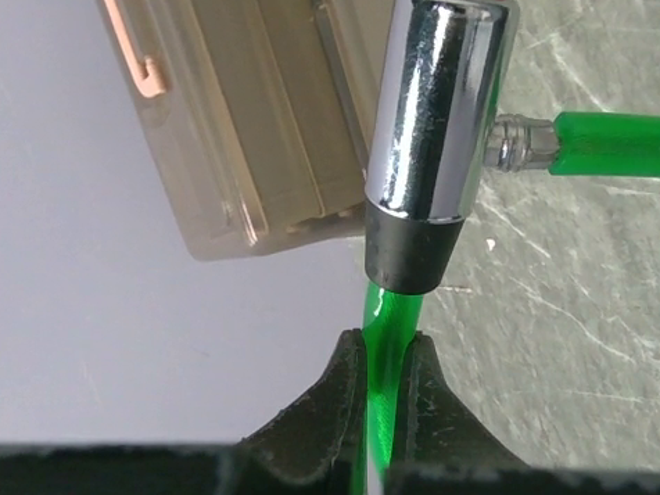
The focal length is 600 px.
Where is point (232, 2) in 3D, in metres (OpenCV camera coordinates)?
(-0.064, -0.165, 0.425)

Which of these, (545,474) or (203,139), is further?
(203,139)

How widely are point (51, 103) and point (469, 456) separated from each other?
2.157 feet

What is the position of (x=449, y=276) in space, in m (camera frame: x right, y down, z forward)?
(0.122, 0.030, 0.596)

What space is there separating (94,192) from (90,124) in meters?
0.069

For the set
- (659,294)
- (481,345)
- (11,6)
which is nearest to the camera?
(659,294)

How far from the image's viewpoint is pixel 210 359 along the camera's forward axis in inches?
27.45

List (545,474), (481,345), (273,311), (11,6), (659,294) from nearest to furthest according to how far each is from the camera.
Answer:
(545,474)
(659,294)
(481,345)
(11,6)
(273,311)

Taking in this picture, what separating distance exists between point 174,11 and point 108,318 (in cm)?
34.7

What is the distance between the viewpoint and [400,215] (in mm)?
112

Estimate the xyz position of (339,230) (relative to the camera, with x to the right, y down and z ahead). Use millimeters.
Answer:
(8, -12, 452)

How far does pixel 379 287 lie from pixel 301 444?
51 millimetres

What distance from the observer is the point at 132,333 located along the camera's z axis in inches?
26.16

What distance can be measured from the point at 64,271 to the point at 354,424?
0.611m

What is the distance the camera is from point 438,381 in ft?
0.346

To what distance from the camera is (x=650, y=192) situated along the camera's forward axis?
0.364 m

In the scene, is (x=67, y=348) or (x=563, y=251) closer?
(x=563, y=251)

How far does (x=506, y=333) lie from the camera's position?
543mm

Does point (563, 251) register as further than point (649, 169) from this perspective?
Yes

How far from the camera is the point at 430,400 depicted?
9.6 centimetres

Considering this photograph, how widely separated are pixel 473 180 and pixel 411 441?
50 millimetres

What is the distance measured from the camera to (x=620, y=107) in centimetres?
36.8

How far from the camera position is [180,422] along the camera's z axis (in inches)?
26.84
